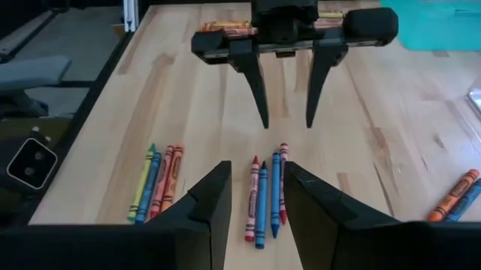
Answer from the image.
Which is closest to the gripper fingers — the pink crayon at pixel (254, 169) or the yellow-green crayon at pixel (134, 207)?
[A] the pink crayon
[B] the yellow-green crayon
Answer: A
the blue crayon at pixel (261, 213) less than 28 centimeters from the end effector fingertips
[A] Yes
[B] No
Answer: A
